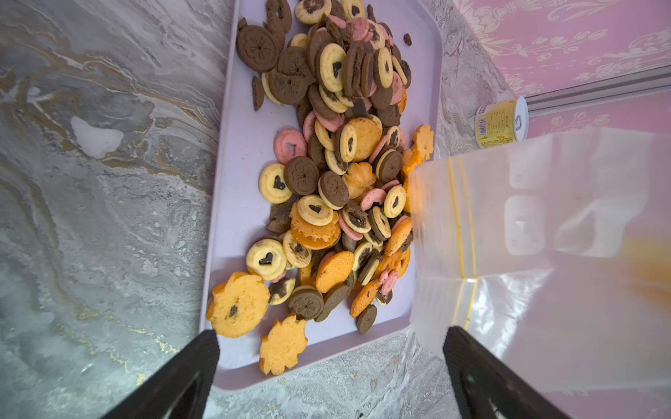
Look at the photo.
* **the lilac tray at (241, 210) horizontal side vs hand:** left
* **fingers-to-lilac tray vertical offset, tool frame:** up: 0.2 inches
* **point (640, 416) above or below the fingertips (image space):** below
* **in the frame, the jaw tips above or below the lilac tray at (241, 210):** below
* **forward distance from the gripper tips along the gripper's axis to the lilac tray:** 3.8 inches
